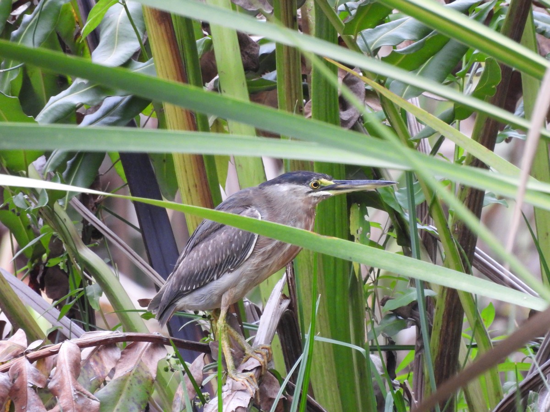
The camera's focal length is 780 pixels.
please estimate depth for the heron
Measure in centimeters. Round it.
76 centimeters
